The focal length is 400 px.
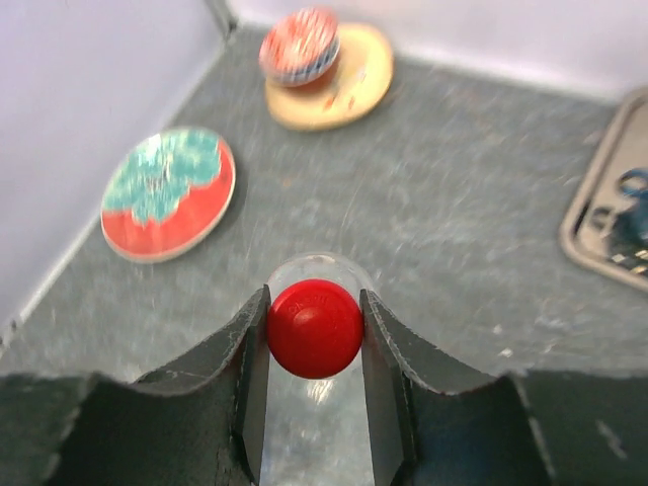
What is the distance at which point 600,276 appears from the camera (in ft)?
1.374

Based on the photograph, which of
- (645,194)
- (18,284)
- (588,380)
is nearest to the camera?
(588,380)

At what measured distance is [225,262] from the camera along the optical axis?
0.534m

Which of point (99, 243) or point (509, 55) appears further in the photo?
point (99, 243)

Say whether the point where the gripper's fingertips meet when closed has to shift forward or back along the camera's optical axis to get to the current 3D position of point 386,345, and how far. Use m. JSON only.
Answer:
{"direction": "back", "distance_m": 0.057}

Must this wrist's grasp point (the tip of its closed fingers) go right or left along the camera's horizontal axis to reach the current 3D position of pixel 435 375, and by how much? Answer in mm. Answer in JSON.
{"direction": "right", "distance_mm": 23}

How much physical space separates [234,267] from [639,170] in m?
0.470

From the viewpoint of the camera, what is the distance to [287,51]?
59.0 cm

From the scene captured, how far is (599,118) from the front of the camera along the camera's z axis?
0.491m

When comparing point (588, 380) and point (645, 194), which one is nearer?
point (588, 380)

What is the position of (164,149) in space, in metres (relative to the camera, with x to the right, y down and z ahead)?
(-0.249, -0.149, 0.624)

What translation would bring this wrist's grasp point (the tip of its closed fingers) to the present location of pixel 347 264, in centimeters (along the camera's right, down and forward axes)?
(3.4, 0.5, 34.3)

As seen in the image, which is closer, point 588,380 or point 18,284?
point 588,380

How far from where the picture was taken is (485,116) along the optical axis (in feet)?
1.742

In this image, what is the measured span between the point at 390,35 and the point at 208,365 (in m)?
0.650

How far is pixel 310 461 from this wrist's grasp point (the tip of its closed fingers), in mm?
337

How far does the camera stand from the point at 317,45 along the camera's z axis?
551mm

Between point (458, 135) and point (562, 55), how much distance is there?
16.5 centimetres

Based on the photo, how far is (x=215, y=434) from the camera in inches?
2.46

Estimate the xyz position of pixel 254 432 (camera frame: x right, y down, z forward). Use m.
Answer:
(-0.017, 0.048, 0.100)

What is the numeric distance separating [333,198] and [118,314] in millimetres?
335

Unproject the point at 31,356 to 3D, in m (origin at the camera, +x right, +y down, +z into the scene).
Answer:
(-0.406, 0.158, 0.547)

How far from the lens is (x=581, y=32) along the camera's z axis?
474 millimetres

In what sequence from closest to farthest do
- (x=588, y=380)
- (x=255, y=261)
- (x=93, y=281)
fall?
1. (x=588, y=380)
2. (x=255, y=261)
3. (x=93, y=281)

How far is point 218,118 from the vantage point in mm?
648

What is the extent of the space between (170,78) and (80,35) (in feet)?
0.560

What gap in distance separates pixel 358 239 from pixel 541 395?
1.540 ft
